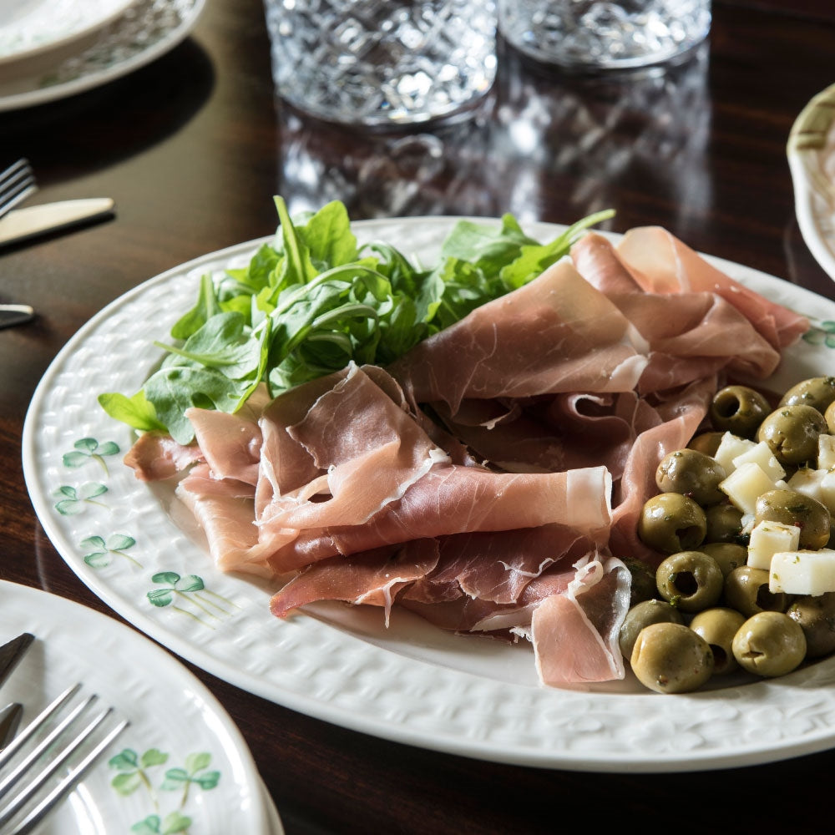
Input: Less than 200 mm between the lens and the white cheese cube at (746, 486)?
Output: no
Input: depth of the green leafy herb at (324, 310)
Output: around 517 mm
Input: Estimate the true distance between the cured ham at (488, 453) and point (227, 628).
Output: around 114 mm
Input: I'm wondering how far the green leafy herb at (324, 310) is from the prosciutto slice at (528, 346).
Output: around 72 mm
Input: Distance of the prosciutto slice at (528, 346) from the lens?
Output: around 545 mm
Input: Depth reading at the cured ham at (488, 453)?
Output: around 532 mm
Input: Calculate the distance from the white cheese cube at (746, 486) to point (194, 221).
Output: around 305 mm
